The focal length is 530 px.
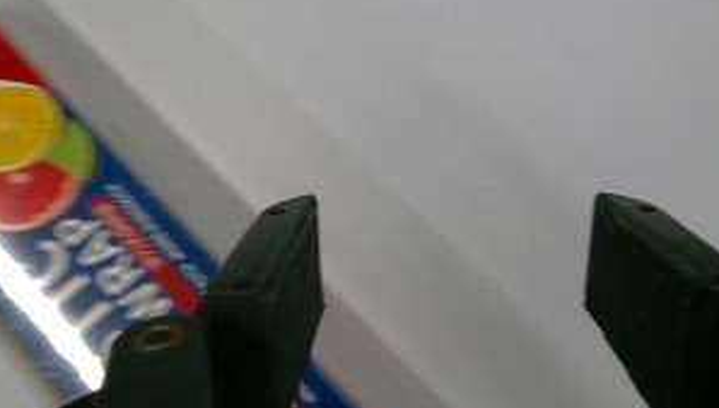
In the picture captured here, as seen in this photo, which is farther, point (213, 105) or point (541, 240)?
point (213, 105)

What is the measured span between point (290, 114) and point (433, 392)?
123mm

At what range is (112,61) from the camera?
0.233 m

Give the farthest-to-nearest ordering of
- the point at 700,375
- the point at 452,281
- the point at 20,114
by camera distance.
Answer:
the point at 452,281
the point at 20,114
the point at 700,375

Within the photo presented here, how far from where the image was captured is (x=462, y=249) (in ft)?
0.657

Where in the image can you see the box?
(32, 220)

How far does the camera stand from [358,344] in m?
0.191

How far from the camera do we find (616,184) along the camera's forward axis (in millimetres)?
205

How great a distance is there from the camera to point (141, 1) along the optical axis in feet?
0.795

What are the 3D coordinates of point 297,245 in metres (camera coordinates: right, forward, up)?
(-0.009, 0.084, -0.006)

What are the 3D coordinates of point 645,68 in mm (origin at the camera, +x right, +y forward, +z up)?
(128, 221, 60)

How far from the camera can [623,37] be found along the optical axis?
0.226m

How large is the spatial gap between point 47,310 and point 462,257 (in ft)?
0.439

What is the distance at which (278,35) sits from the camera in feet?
0.767

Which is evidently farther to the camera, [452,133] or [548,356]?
[452,133]

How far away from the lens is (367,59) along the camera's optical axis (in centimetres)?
22.8

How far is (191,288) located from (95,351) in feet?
0.095

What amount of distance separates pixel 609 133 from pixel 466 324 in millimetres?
101
